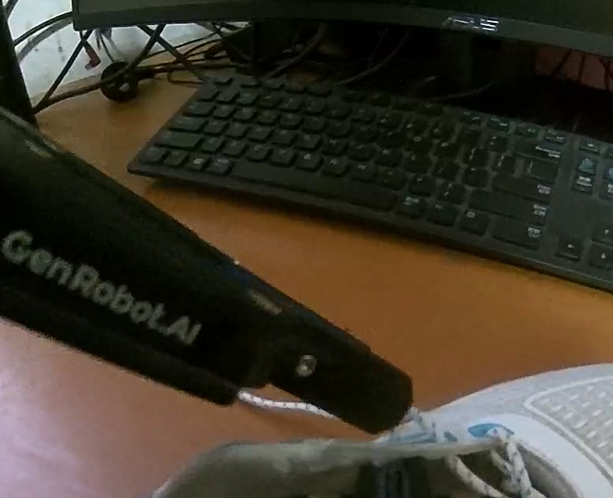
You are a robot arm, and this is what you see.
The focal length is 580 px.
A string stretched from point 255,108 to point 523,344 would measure 26.1 centimetres.
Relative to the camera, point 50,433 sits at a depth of 26.5 centimetres.
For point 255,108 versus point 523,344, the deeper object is point 255,108.
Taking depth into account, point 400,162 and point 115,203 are 30.4 centimetres apart.
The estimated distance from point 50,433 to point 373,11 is 28.4 centimetres.
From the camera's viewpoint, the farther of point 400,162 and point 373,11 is point 400,162.
